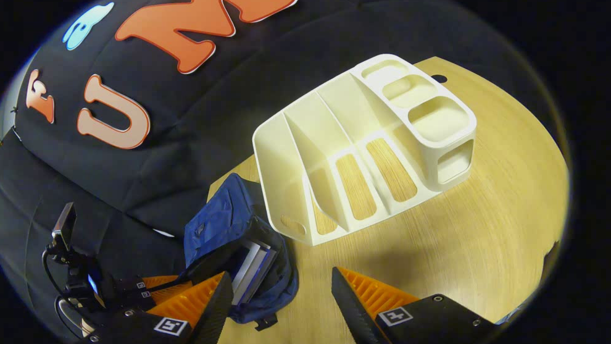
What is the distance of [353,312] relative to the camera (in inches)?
3.38

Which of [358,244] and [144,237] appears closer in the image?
[358,244]

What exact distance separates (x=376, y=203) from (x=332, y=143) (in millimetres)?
180

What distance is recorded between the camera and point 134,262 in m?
0.67

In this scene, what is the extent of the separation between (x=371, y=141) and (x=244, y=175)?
44.3 centimetres

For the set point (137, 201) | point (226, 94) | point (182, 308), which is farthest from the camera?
point (137, 201)

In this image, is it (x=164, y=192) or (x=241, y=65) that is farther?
(x=164, y=192)

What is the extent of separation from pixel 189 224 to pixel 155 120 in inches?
14.73

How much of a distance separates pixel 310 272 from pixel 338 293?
27.8 centimetres

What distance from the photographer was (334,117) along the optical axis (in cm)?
37.5

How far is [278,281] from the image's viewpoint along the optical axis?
341 mm

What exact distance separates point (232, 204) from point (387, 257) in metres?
0.36

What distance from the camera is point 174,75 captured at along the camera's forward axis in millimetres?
364

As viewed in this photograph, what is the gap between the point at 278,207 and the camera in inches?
13.32

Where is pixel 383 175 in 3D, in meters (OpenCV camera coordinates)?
(0.157, 0.006, 0.377)

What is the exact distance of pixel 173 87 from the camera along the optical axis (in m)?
0.39

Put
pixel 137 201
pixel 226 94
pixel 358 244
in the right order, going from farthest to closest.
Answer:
pixel 137 201
pixel 226 94
pixel 358 244

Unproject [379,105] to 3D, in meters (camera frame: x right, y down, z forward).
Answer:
(0.140, -0.139, 0.333)

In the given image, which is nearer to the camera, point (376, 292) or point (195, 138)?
point (376, 292)

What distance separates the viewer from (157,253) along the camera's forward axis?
0.77 meters

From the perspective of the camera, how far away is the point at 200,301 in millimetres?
81

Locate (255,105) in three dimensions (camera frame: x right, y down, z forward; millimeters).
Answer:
(-136, -218, 528)

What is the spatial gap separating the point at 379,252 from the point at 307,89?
0.48 meters
